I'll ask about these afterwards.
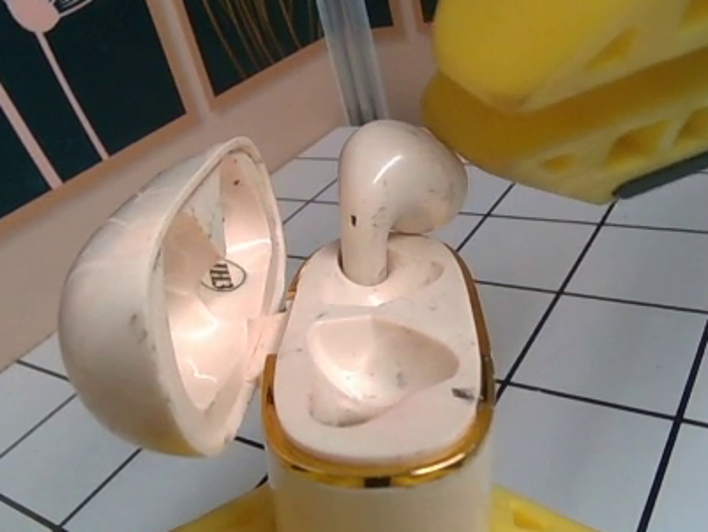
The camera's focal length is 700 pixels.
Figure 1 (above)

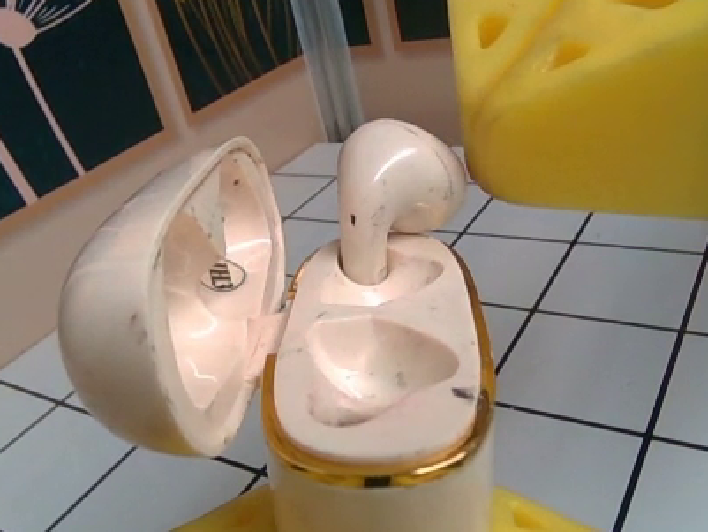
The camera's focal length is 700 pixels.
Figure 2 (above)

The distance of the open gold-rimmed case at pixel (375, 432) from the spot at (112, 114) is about 66.2 centimeters.
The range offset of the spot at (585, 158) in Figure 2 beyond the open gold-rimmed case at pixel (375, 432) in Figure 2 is 2.9 centimeters.
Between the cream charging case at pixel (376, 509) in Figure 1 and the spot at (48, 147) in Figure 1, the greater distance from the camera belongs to the spot at (48, 147) in Figure 1.
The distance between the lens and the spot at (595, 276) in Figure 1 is 50.2 centimeters.
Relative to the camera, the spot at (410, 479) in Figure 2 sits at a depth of 5.8 centimeters.
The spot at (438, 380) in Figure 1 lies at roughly 7.0 centimeters from the camera.
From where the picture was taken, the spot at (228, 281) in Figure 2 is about 9.0 centimeters away.
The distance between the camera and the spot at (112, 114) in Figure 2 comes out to 66.2 centimeters.
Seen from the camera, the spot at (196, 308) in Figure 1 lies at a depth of 8.9 centimeters.
